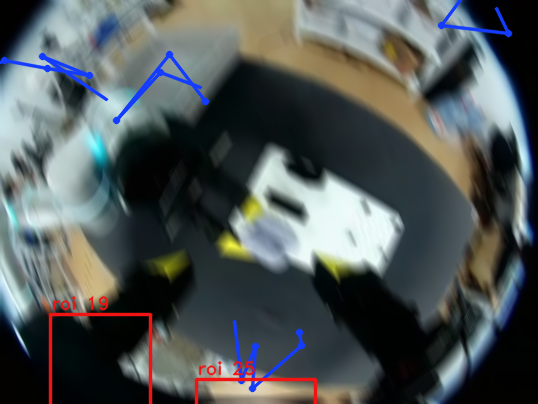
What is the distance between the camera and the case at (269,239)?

6.3 inches.

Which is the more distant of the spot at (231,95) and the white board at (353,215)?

The spot at (231,95).

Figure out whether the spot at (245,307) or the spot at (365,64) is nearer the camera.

the spot at (245,307)

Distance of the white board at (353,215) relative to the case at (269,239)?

I'd say 7.7 inches.

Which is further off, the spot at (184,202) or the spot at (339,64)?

The spot at (339,64) is deeper.

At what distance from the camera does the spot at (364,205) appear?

It's roughly 10.6 inches from the lens.

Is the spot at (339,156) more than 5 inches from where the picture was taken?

yep

